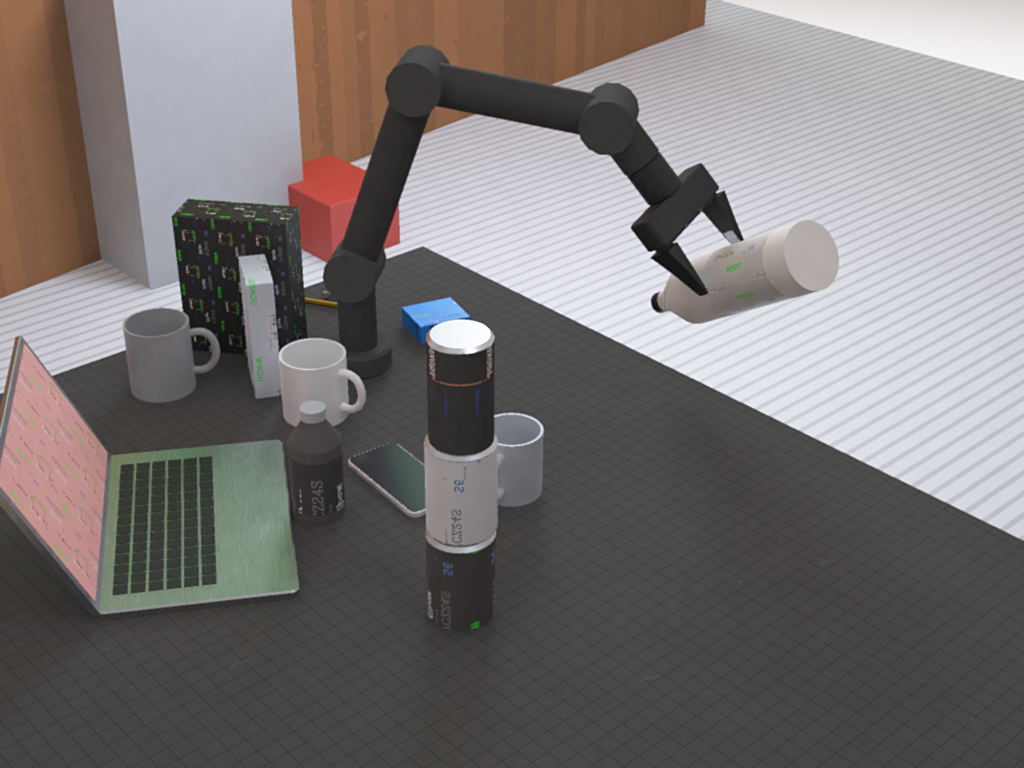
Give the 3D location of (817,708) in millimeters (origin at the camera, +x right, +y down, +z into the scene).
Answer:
(303, 322, 1440)

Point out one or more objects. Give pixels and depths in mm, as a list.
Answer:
- box (218, 270): 2007 mm

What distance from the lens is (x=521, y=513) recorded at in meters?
1.730

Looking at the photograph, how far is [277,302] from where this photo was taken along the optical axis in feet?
6.616

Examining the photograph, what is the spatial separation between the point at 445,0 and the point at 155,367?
12.403ft

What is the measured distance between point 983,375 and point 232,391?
2586mm

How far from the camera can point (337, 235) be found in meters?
4.484

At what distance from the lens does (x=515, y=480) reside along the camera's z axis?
172.5cm

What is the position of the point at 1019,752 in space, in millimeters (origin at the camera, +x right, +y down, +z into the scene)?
(486, 353, 1389)

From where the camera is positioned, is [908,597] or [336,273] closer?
[908,597]

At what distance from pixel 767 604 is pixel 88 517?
2.511ft

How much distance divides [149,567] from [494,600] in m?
0.390

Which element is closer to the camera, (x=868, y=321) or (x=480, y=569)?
(x=480, y=569)

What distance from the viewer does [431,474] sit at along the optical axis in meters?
1.453

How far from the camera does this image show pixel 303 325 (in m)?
2.084

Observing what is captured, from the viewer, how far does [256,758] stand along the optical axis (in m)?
1.374

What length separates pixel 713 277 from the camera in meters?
1.853
